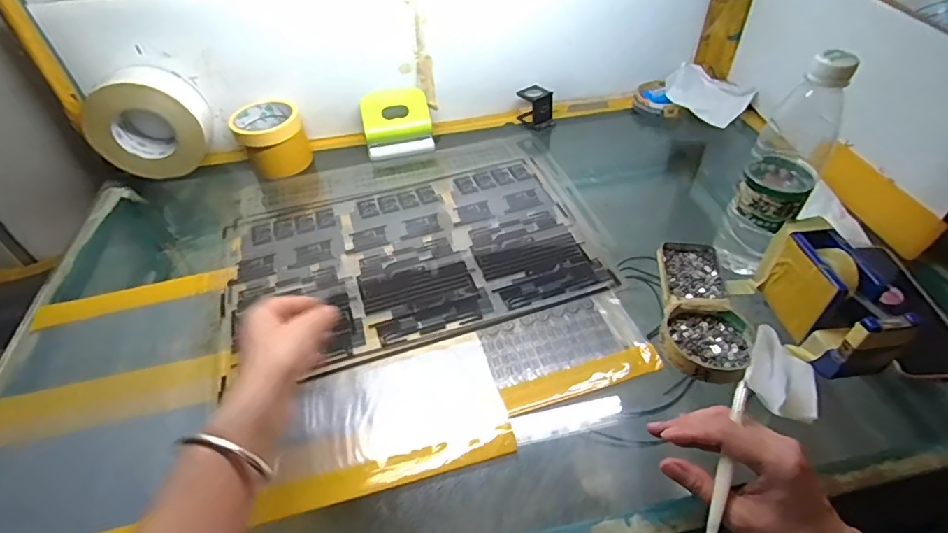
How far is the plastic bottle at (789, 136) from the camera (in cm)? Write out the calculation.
Endpoints: (844, 50), (727, 269)
Real span ≈ 23.8 cm
Span in the image = √((844 - 727)² + (269 - 50)²) = 248 px
Focal length ≈ 500 px
Distance = focal length · real span / span in the image = 500 · 23.8 / 248 = 48.0 cm
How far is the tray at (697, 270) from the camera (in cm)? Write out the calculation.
Endpoints: (660, 274), (720, 274)
Real span ≈ 6.4 cm
Span in the image = 720 - 660 = 60 px
Distance = focal length · real span / span in the image = 500 · 6.4 / 60 = 53.3 cm
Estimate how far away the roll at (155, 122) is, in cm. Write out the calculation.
Endpoints: (81, 124), (213, 124)
Real span ≈ 18.4 cm
Span in the image = 213 - 81 = 132 px
Distance = focal length · real span / span in the image = 500 · 18.4 / 132 = 69.7 cm
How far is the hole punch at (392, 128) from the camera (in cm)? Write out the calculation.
Endpoints: (363, 129), (431, 116)
Real span ≈ 10.4 cm
Span in the image = √((431 - 363)² + (129 - 116)²) = 69 px
Distance = focal length · real span / span in the image = 500 · 10.4 / 69 = 75.4 cm
